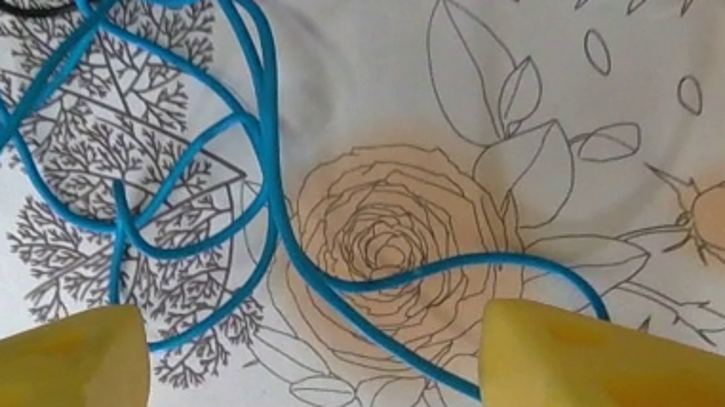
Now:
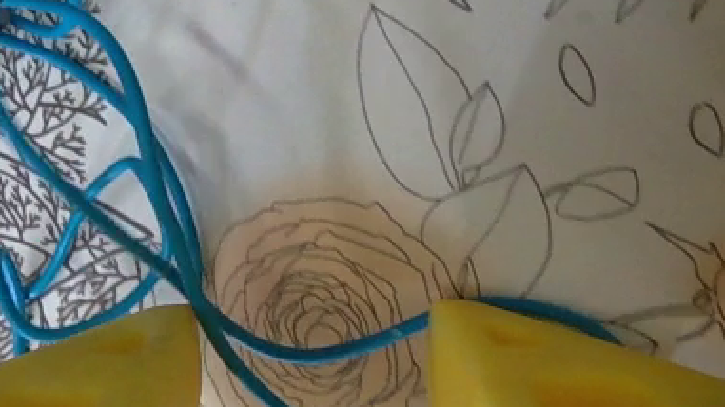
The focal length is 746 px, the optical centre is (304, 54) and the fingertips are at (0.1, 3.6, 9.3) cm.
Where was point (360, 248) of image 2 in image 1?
[423, 184]
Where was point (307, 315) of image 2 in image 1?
[377, 238]
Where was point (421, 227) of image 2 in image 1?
[473, 167]
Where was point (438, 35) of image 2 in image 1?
[492, 19]
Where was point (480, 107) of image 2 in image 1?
[523, 75]
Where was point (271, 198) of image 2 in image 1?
[350, 144]
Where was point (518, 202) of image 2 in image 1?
[549, 148]
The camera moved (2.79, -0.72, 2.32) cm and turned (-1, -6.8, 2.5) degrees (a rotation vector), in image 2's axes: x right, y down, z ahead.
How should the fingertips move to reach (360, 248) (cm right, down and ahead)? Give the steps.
Same point in image 1: (423, 184)
Lens distortion: small
Without the rotation = (423, 184) rotated by (1, 6.8, -2.5) degrees = (521, 167)
Parallax in x = 521 - 360 = 161 px
Pixels from centre = 521 - 304 = 217 px
Depth = (focal length × move right - pixels from centre × move ahead) / parallax = (746 × 2.79 - 217 × 2.32) / 161 = (2081.34 - 503.44) / 161 = 1577.9 / 161 = 9.8 cm
Right of the camera = (x - centre x) × depth / focal length = (360 - 304) × 9.8 / 746 = 0.7 cm
Down from the camera = (y - centre y) × depth / focal length = (248 - 54) × 9.8 / 746 = 2.5 cm
Offset = (right, down, depth) - fingertips = (0.7, 2.5, 9.8) - (0.1, 3.6, 9.3) = (0.6, -1.1, 0.5) cm
If I closed now, would that point be between the fingertips? maybe
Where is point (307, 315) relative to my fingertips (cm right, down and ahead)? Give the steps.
Same point in image 1: (377, 238)
Lens distortion: small
Without the rotation = (377, 238) rotated by (1, 6.8, -2.5) degrees = (475, 222)
Parallax in x = 475 - 307 = 168 px
Pixels from centre = 475 - 304 = 171 px
Depth = (focal length × move right - pixels from centre × move ahead) / parallax = (746 × 2.79 - 171 × 2.32) / 168 = (2081.34 - 396.72) / 168 = 1684.62 / 168 = 10.0 cm
Right of the camera = (x - centre x) × depth / focal length = (307 - 304) × 10.0 / 746 = 0.0 cm
Down from the camera = (y - centre y) × depth / focal length = (315 - 54) × 10.0 / 746 = 3.5 cm
Offset = (right, down, depth) - fingertips = (0.0, 3.5, 10.0) - (0.1, 3.6, 9.3) = (-0.1, -0.1, 0.7) cm
If I closed now, would that point be between the fingertips? maybe
